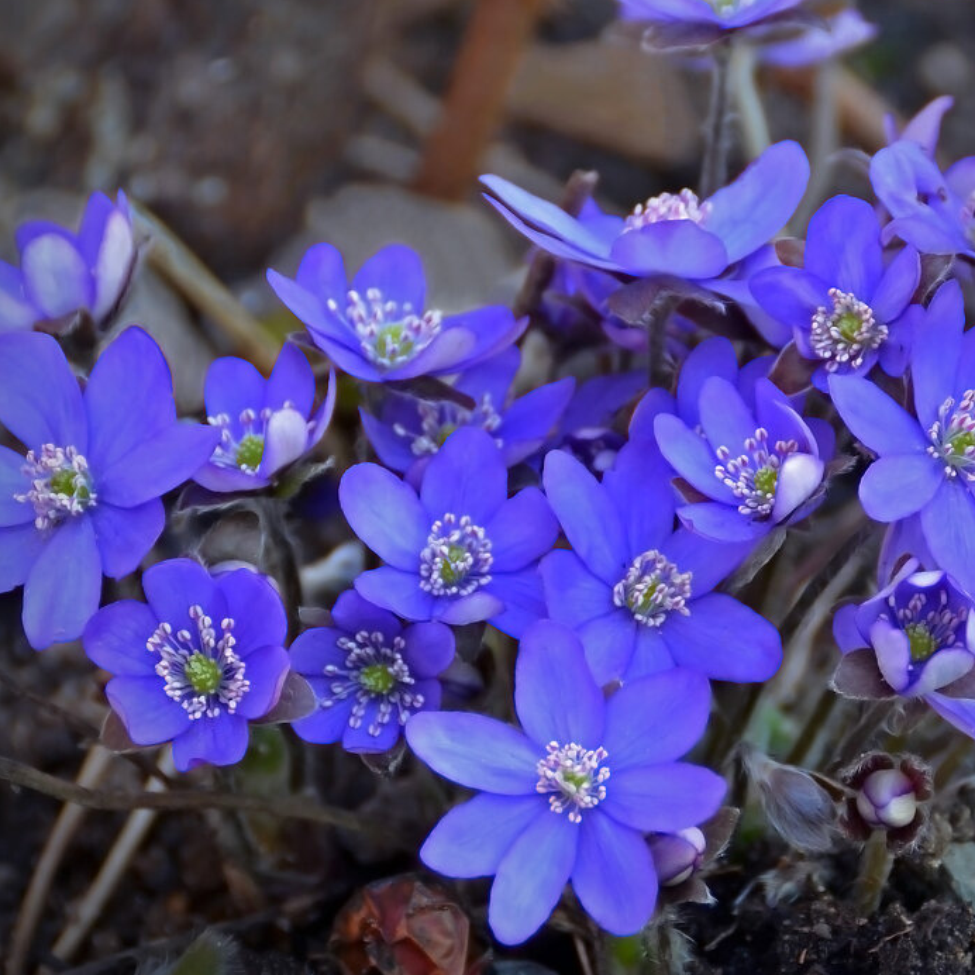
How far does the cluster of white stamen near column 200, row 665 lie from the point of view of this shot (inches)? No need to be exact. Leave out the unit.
7
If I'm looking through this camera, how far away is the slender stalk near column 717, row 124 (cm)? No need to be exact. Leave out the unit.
20
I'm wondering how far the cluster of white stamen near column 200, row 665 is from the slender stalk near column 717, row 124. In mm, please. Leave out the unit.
73
